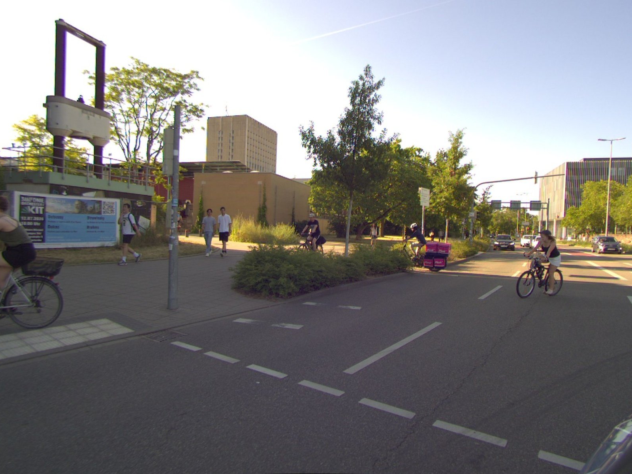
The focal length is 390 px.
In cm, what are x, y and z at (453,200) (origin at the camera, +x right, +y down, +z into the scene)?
(746, -189, 2138)

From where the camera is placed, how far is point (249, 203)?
3654cm

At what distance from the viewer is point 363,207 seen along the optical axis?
97.6 feet

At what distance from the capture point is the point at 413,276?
13.0 metres

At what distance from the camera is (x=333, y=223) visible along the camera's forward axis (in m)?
41.7

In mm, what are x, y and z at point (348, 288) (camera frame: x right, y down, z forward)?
(822, 1256, 10050)

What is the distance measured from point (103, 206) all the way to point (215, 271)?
241 inches

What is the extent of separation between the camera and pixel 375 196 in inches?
1184

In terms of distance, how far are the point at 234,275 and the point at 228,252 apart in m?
7.52

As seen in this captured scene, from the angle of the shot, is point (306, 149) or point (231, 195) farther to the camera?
point (231, 195)

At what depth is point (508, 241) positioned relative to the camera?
35568 millimetres

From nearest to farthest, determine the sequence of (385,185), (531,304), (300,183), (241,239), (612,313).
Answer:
(612,313), (531,304), (241,239), (385,185), (300,183)

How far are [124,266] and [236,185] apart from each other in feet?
87.2

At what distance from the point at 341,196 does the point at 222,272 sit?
2091 cm

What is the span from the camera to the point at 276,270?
867 cm

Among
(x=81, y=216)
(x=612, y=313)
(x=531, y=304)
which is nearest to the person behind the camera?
(x=612, y=313)

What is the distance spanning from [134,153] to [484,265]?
35586 millimetres

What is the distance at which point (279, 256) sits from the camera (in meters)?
9.06

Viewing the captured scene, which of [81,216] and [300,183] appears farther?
[300,183]

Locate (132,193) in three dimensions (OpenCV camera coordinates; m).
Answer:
(-7.91, -1.81, 16.78)

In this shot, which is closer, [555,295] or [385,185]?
[555,295]

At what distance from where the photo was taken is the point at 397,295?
899 cm

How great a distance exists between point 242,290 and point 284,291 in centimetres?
103
